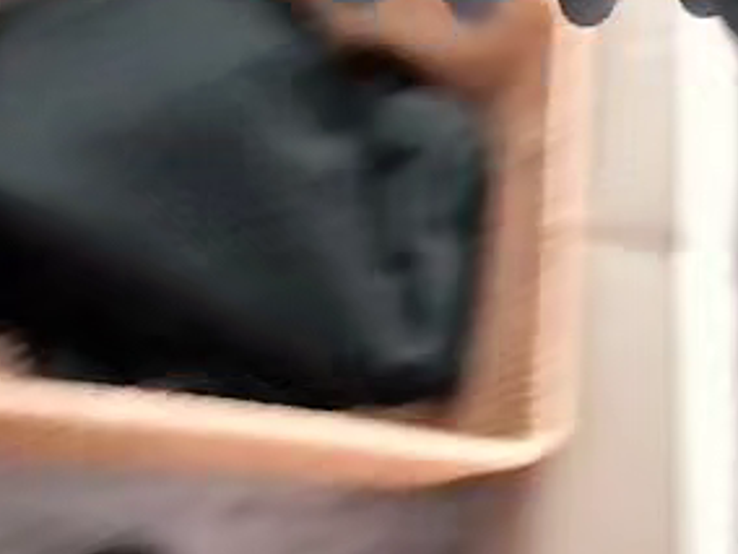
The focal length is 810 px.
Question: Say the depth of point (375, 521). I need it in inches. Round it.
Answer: 24 inches

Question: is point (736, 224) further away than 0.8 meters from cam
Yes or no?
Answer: no

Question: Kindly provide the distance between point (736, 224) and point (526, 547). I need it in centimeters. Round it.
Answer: 22 centimeters

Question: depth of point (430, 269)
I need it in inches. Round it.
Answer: 20 inches

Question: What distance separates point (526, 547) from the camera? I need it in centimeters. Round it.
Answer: 43 centimeters

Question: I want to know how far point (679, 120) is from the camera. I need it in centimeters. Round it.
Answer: 48 centimeters

